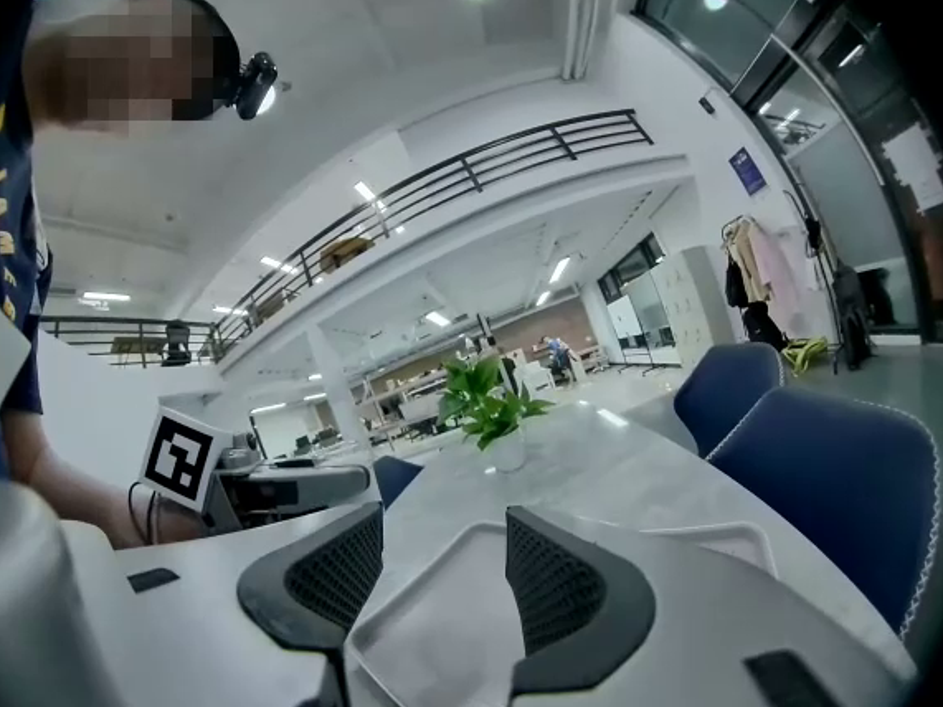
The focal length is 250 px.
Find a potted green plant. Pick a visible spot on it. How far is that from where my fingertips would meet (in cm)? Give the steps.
Where the fingertips would meet: pixel (427, 502), depth ≈ 10.7 cm
Potted green plant: pixel (494, 412), depth ≈ 59.6 cm
Ahead = object depth - fingertip depth = 59.6 - 10.7 = 48.9 cm
Right of the fingertips ≈ 13.2 cm
Down from the fingertips ≈ 1.3 cm
Straight-line distance = sqrt(ahead^2 + right^2 + down^2) = sqrt(48.9^2 + 13.2^2 + 1.3^2) = 50.7 cm
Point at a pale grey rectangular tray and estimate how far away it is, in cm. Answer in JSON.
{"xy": [458, 615], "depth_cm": 22.6}
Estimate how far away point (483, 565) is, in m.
0.30
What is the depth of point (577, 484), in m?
0.41
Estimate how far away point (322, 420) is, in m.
6.56
